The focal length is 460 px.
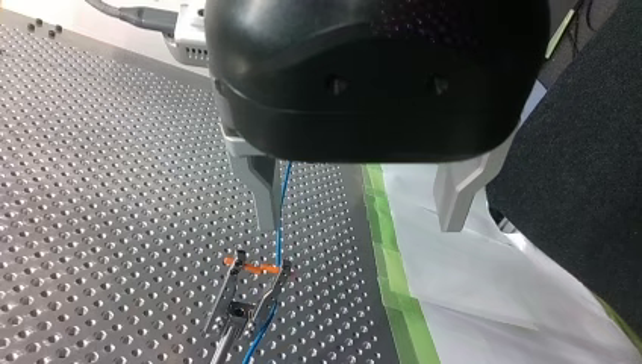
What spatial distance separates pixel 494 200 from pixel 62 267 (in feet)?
2.549

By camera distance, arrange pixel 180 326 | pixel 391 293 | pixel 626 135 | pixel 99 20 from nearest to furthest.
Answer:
pixel 180 326, pixel 391 293, pixel 626 135, pixel 99 20

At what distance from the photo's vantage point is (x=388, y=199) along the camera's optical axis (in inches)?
28.87

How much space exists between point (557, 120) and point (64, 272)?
790 millimetres

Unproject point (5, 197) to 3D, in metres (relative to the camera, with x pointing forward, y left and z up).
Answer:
(0.435, 0.303, -0.001)

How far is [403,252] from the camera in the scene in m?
0.628

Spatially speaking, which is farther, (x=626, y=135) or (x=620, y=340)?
(x=626, y=135)

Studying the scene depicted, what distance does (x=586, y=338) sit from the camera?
64.5 cm

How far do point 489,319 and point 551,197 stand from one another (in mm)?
341

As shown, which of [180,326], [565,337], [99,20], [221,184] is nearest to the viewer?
[180,326]

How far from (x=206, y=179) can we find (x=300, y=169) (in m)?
0.161

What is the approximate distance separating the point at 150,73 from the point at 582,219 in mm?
760

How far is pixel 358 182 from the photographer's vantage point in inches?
28.99

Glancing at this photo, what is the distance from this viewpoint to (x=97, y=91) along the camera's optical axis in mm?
651

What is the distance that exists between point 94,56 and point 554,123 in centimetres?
78.5

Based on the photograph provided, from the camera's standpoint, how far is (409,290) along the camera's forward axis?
1.847ft

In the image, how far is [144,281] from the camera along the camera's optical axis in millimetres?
421

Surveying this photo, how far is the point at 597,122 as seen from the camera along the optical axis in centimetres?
75.8

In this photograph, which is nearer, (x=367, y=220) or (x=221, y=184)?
(x=221, y=184)

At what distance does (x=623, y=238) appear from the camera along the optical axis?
0.728m

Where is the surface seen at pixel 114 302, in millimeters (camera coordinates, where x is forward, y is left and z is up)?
(391, 179, -90)

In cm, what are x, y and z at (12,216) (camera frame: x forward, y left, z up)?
(42.4, 28.9, -1.8)

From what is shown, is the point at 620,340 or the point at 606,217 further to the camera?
the point at 606,217
